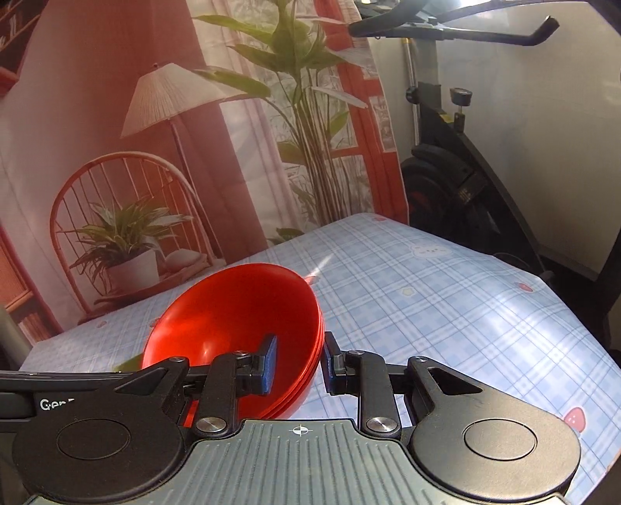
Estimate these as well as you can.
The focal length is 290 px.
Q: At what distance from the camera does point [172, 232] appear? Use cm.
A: 63.3 cm
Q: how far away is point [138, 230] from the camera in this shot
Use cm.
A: 60.2 cm
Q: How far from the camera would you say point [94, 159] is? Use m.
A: 0.498 m
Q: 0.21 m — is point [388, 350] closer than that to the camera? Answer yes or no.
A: No
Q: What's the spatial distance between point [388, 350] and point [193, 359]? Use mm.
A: 190 mm
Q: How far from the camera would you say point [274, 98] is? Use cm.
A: 56.1 cm
